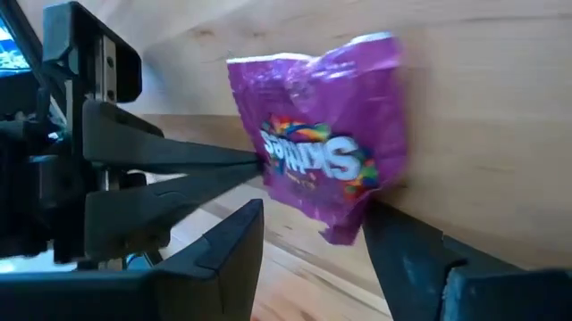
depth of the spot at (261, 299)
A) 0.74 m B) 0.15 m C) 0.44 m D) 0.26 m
D) 0.26 m
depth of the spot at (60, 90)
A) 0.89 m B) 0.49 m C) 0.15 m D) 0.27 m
C) 0.15 m
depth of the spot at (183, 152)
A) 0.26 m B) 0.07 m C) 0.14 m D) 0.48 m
C) 0.14 m
